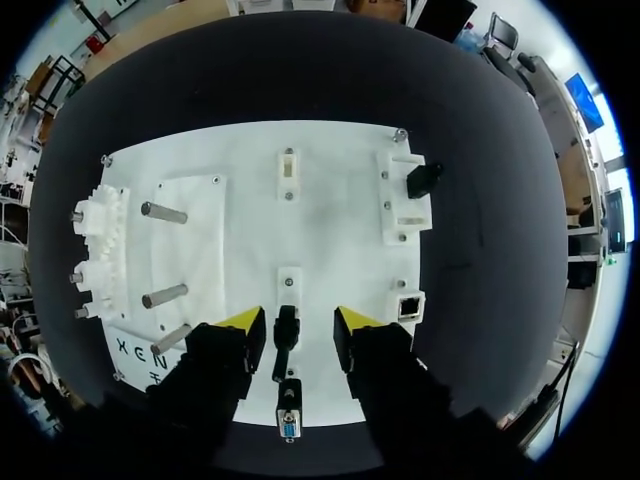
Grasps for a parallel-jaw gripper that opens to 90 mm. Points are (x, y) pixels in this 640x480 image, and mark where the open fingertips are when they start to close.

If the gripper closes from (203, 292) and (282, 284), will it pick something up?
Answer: No

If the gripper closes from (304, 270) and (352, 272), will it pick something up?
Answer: No

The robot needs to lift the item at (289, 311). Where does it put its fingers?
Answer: [[251, 331], [316, 332]]

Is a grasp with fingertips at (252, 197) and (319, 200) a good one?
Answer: No

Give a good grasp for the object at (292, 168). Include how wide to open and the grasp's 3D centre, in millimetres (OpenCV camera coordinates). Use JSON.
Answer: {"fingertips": [[263, 173], [316, 175]], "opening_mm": 35, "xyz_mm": [-12, -39, 136]}

